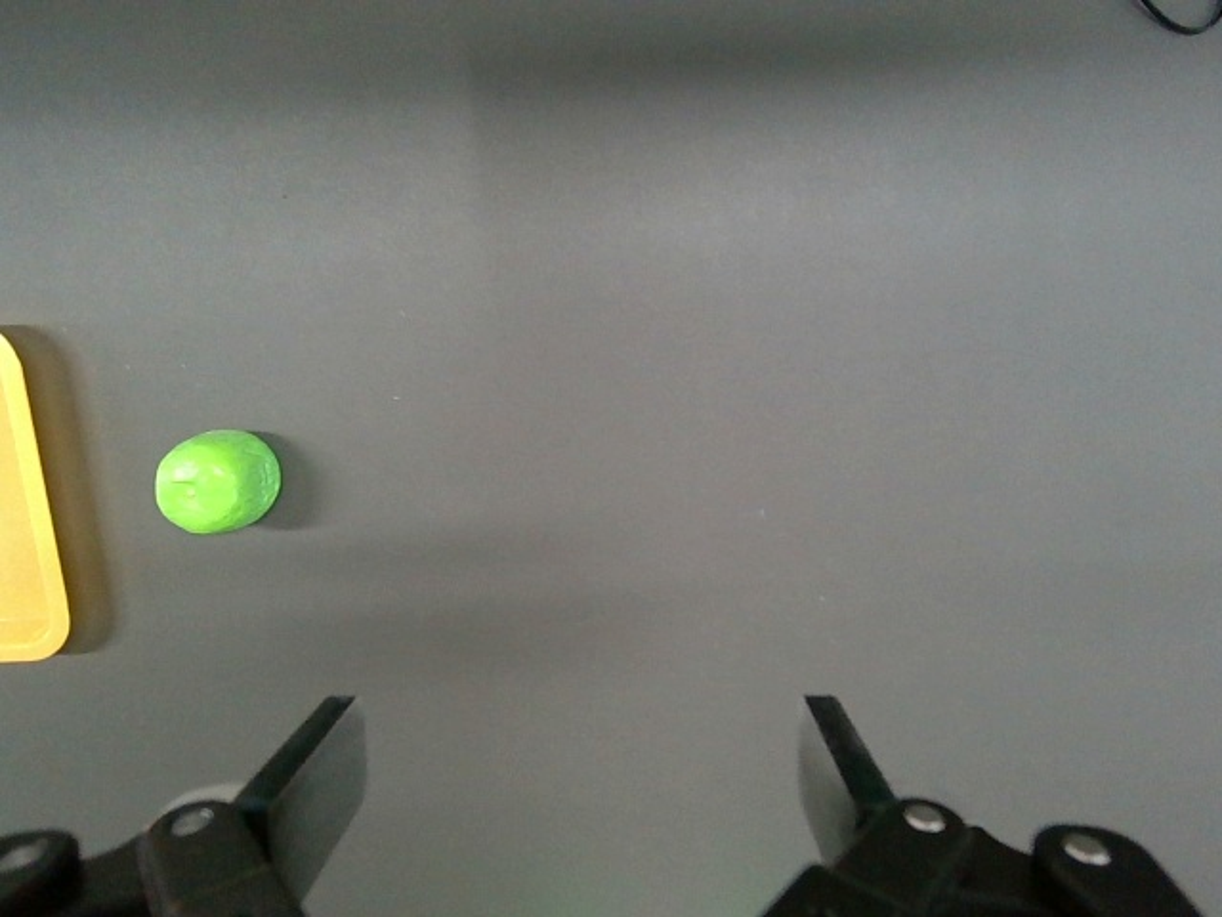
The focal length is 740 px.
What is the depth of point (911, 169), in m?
0.523
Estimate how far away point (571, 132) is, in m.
0.523
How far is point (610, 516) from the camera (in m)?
0.578
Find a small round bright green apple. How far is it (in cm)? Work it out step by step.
Position in the image: (218, 478)
Edge pixels: (212, 432), (223, 531)
Span in the image = sqrt((223 - 212)^2 + (531 - 432)^2) = 100 px
Actual span: about 7.1 cm
Depth = focal length * actual span / span in the image = 740 * 7.1 / 100 = 52.5 cm
